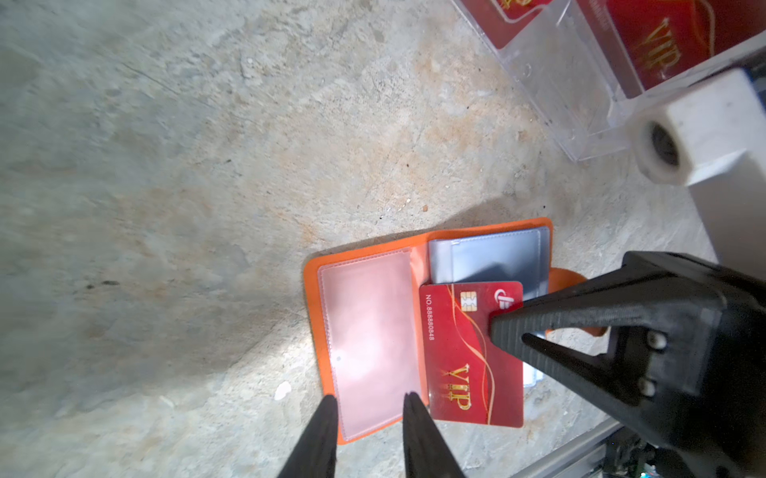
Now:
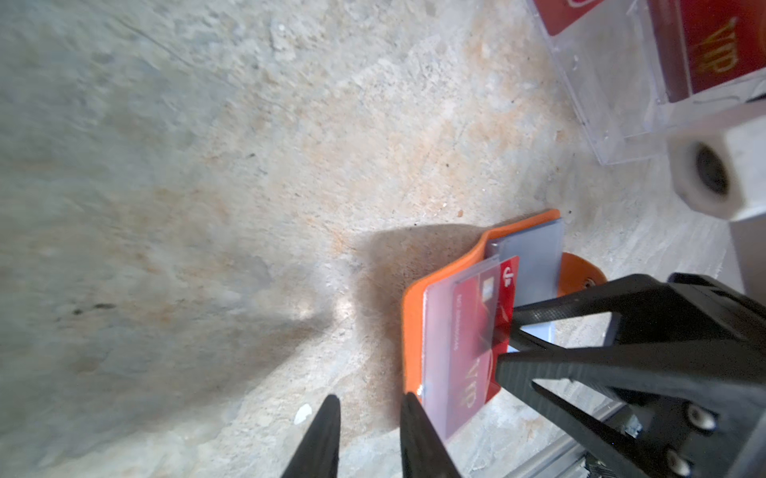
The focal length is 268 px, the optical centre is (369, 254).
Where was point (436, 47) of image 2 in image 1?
[387, 66]
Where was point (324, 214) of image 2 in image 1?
[294, 208]
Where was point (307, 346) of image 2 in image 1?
[284, 327]
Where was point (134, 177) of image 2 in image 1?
[134, 180]
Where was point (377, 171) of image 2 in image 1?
[340, 172]
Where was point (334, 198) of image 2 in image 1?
[301, 195]
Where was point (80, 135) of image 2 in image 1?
[95, 149]
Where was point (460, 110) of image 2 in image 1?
[416, 117]
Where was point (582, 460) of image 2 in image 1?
[598, 472]
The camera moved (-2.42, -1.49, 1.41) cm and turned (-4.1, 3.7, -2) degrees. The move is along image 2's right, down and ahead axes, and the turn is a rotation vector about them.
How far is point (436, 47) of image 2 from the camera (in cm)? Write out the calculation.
Match in image 1: (387, 66)
Lens distortion: small, but non-square pixels can throw off triangulation
Depth by eye: about 11.1 cm
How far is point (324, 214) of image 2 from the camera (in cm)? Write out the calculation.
Match in image 1: (294, 208)
Lens distortion: small
Without the rotation = (294, 208) rotated by (4.1, -3.7, 2) degrees = (276, 184)
Parallax in x = 276 - 324 = -48 px
Pixels from centre = 276 - 369 = -93 px
Depth = (focal length * move right - pixels from centre * move ahead) / parallax = (268 * (-2.42) - (-93) * 1.41) / (-48) = (-648.56 - (-131.13)) / (-48) = -517.43 / (-48) = 10.8 cm
